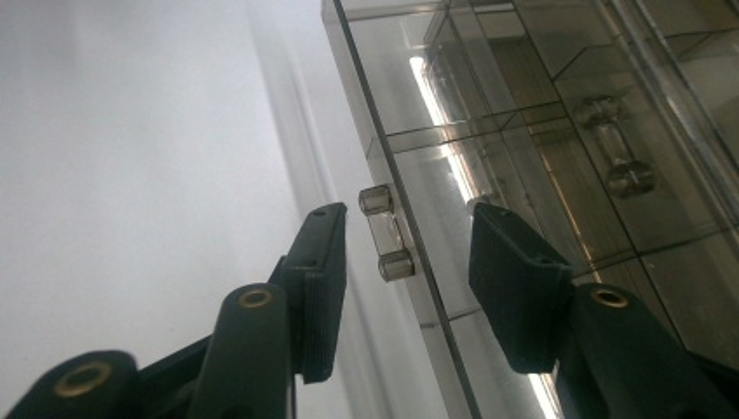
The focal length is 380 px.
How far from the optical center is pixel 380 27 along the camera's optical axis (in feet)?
0.76

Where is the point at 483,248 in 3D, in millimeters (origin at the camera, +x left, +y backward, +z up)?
(-27, -90, -9)

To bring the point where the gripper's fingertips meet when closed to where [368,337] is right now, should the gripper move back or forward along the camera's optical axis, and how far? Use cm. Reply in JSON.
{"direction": "forward", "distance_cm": 5.7}

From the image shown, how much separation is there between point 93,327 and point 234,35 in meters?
0.16

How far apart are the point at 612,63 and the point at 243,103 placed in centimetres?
16.1

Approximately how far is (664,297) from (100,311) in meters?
0.21

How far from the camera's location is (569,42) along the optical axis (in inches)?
5.43

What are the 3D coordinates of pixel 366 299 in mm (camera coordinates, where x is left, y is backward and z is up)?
(1, -175, -42)

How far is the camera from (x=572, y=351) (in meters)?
0.07

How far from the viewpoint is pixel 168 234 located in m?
0.17

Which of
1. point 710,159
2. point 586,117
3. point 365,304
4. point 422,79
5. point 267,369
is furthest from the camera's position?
point 422,79

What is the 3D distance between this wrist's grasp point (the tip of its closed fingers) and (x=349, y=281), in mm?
71

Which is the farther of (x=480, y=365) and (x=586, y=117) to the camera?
(x=480, y=365)

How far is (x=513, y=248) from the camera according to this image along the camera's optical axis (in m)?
0.08

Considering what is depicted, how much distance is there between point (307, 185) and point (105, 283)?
0.09 metres

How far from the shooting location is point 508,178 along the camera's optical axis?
7.15 inches

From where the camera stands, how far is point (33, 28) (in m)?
0.18

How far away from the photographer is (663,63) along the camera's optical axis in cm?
11.2

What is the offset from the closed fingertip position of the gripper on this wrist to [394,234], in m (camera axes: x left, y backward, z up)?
(0.000, -0.023, -0.003)

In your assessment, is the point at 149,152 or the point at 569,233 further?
the point at 149,152

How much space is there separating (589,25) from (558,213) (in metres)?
0.07

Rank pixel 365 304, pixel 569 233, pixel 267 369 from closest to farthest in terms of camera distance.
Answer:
pixel 267 369 < pixel 569 233 < pixel 365 304

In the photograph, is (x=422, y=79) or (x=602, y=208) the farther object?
(x=422, y=79)

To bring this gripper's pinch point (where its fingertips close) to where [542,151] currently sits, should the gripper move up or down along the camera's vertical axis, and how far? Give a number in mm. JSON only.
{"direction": "up", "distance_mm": 31}

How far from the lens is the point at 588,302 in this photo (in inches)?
2.55

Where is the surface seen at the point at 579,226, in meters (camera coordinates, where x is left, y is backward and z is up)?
(-0.083, -0.149, -0.007)
